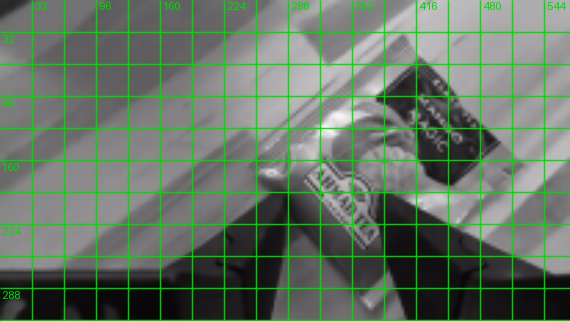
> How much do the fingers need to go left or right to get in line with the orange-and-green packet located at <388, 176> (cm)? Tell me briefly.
Roughly 1.8 cm right.
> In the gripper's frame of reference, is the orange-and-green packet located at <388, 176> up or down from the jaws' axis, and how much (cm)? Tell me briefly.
Estimate: 1.1 cm up.
